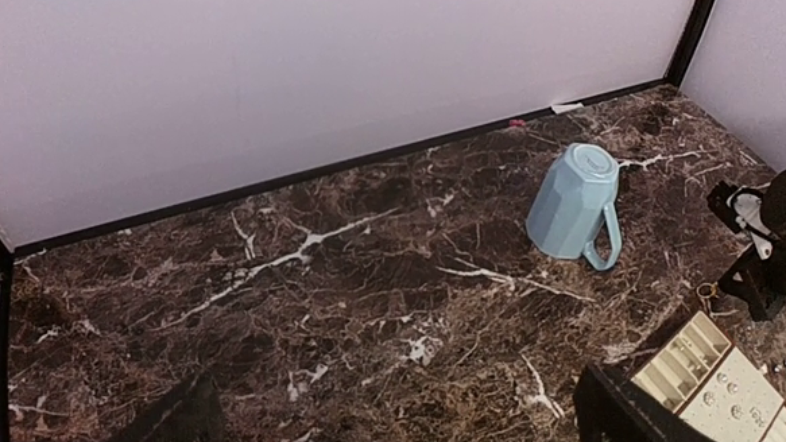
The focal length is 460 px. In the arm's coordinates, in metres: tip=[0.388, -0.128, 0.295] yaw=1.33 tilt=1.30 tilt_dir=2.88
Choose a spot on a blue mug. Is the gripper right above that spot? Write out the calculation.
Blue mug: pixel (573, 205)
Where the gripper would land: below the image
Gap right in the image: about 0.188 m
Gap up in the image: about 0.261 m
Image right, in the arm's axes = (cos(yaw), sin(yaw)) = (cos(1.33), sin(1.33)) = (0.238, 0.971)
Image up, in the arm's axes = (-sin(yaw), cos(yaw)) = (-0.971, 0.238)
Move = gap right * image right + gap up * image up = 0.188 * (0.238, 0.971) + 0.261 * (-0.971, 0.238) = (-0.209, 0.245) m
New position = tip + move = (0.388, -0.128) + (-0.209, 0.245) = (0.179, 0.117) m
Length of the move = sqrt((-0.209)^2 + 0.245^2) = 0.322 m
Lined up (within 0.02 m)? 0.322 >= 0.02, so no
